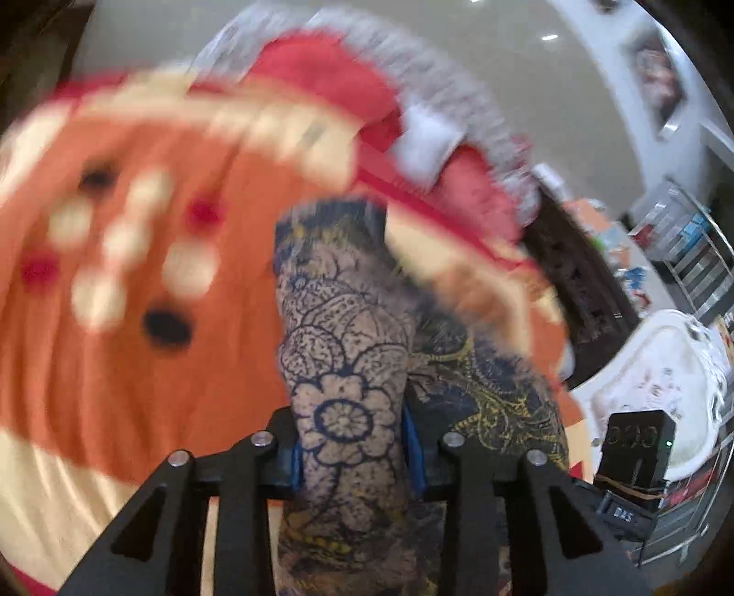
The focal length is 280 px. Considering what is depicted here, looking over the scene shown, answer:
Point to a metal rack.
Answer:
(697, 257)

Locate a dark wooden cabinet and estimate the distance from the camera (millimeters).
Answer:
(583, 280), 903 millimeters

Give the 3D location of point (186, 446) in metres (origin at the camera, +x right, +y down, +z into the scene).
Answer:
(-0.087, 0.069, 0.114)

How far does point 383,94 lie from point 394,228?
0.482 metres

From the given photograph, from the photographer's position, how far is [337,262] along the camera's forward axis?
0.433 ft

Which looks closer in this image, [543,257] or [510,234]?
[510,234]

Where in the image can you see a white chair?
[661,381]

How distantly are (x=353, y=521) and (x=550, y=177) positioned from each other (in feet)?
5.352

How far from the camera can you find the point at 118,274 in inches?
4.67

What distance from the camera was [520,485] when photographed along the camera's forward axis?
60mm

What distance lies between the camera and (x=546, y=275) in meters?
1.082

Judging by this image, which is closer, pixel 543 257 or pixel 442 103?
pixel 442 103

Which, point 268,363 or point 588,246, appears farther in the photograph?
point 588,246

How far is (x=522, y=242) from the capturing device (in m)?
1.214

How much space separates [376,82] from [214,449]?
0.714 meters

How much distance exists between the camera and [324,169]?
0.803 ft

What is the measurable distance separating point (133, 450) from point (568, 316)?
1.340m

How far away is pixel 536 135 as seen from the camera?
0.992 metres

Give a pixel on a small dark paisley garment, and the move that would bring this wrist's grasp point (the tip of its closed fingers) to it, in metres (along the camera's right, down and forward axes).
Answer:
(349, 349), offset (-0.002, -0.021, -0.028)

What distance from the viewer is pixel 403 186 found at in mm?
351

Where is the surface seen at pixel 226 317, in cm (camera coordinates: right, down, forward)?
(-7.9, 0.3, 16.0)
